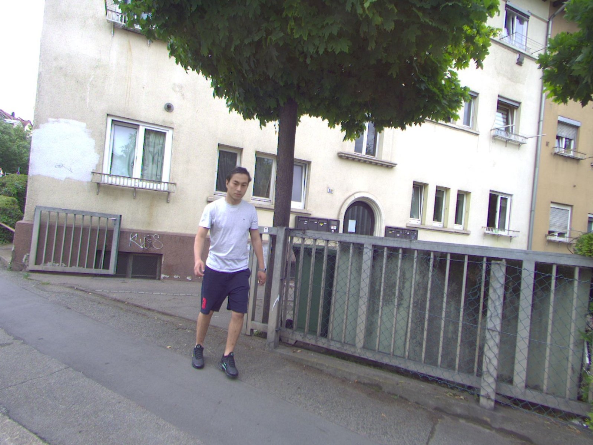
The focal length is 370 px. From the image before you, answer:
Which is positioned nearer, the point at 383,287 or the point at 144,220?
the point at 383,287

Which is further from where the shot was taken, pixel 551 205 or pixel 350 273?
pixel 551 205

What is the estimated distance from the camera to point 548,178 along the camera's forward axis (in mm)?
12512

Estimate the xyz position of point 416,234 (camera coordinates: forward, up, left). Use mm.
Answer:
(10120, -315, -3349)

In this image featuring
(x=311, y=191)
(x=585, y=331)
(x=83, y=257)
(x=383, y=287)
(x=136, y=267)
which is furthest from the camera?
(x=311, y=191)

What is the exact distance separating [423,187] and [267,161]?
15.4 feet

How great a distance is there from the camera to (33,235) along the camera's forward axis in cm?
653

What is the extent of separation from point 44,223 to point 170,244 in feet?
7.15

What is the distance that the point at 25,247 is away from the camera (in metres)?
6.55

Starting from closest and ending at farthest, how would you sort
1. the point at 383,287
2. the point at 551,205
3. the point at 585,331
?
the point at 585,331 → the point at 383,287 → the point at 551,205

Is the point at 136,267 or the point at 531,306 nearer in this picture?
the point at 531,306

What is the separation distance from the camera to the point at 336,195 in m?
9.22

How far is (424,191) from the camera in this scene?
414 inches

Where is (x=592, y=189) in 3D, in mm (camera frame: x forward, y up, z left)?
(13400, 1169, -11043)

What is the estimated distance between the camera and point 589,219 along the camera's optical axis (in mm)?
13353

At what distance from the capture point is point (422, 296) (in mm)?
3280

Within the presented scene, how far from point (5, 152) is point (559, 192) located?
240 ft

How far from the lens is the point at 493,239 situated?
11.6m

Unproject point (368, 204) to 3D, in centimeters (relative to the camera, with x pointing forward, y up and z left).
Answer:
(968, 45, -192)

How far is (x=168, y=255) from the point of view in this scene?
7.54m

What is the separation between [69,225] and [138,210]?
1.19 m

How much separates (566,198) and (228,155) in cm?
1211

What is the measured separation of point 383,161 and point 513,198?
5490 millimetres
